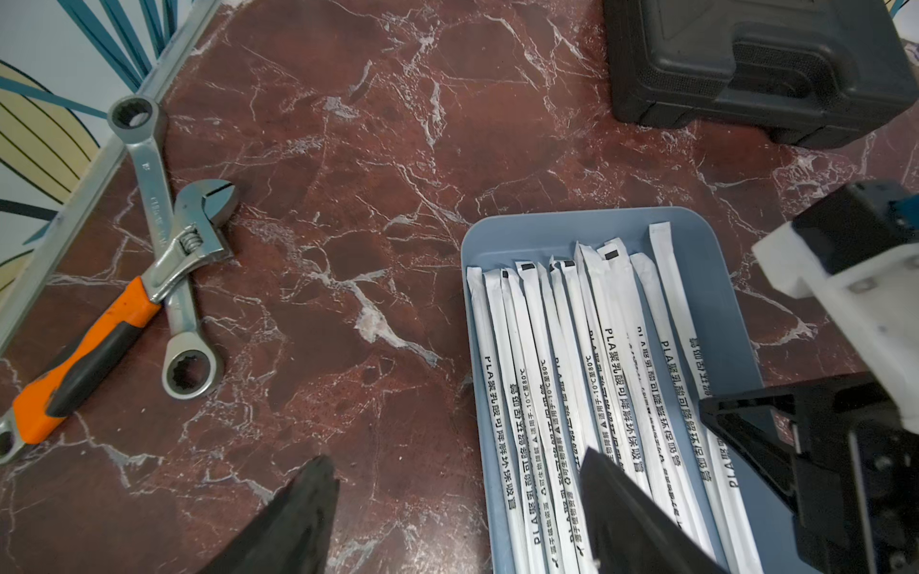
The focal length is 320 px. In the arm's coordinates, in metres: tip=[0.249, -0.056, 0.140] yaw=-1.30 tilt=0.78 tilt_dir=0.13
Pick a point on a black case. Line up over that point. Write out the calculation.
Black case: pixel (802, 68)
Spot straight below the gripper: (433, 424)
Gap right in the image ≈ 0.304 m
Gap up in the image ≈ 0.265 m
Image right, in the arm's axes = (cos(yaw), sin(yaw)) = (cos(-1.30), sin(-1.30)) = (0.267, -0.964)
Image up, in the arm's axes = (-sin(yaw), cos(yaw)) = (0.964, 0.267)
Move = gap right × image right + gap up × image up = 0.304 × (0.267, -0.964) + 0.265 × (0.964, 0.267) = (0.337, -0.222) m
New position = tip + move = (0.249, -0.056) + (0.337, -0.222) = (0.586, -0.278) m
Length of the move = √(0.337² + (-0.222)²) = 0.404 m
Lined up already (within 0.02 m)? 0.404 ≥ 0.02, so no
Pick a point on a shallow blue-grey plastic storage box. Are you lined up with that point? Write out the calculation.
Shallow blue-grey plastic storage box: pixel (502, 240)
Spot straight below the gripper: (433, 424)
Gap right in the image ≈ 0.048 m
Gap up in the image ≈ 0.120 m
Image right, in the arm's axes = (cos(yaw), sin(yaw)) = (cos(-1.30), sin(-1.30)) = (0.267, -0.964)
Image up, in the arm's axes = (-sin(yaw), cos(yaw)) = (0.964, 0.267)
Move = gap right × image right + gap up × image up = 0.048 × (0.267, -0.964) + 0.120 × (0.964, 0.267) = (0.128, -0.014) m
New position = tip + move = (0.249, -0.056) + (0.128, -0.014) = (0.377, -0.070) m
Length of the move = √(0.128² + (-0.014)²) = 0.129 m
Lined up (within 0.02 m)? 0.129 ≥ 0.02, so no
